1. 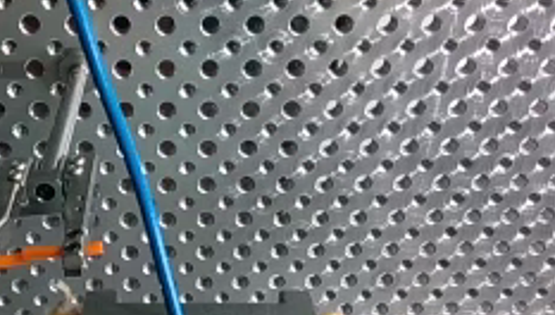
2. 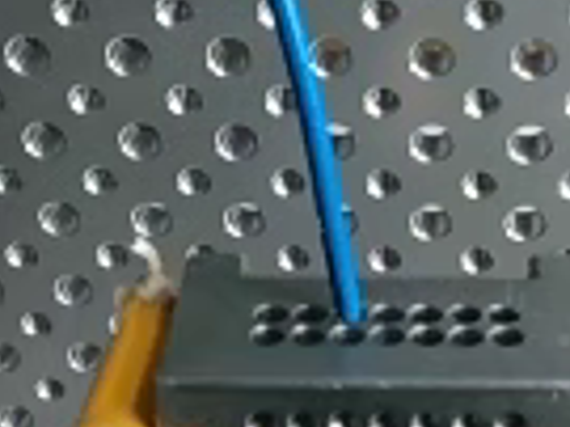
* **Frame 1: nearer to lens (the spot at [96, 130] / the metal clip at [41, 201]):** the metal clip at [41, 201]
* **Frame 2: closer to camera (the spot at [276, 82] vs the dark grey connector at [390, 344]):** the dark grey connector at [390, 344]
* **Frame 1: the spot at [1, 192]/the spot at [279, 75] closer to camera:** the spot at [1, 192]
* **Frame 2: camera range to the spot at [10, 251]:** 287 mm
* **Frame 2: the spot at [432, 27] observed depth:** 241 mm
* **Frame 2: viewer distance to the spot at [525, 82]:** 246 mm
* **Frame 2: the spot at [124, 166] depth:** 268 mm
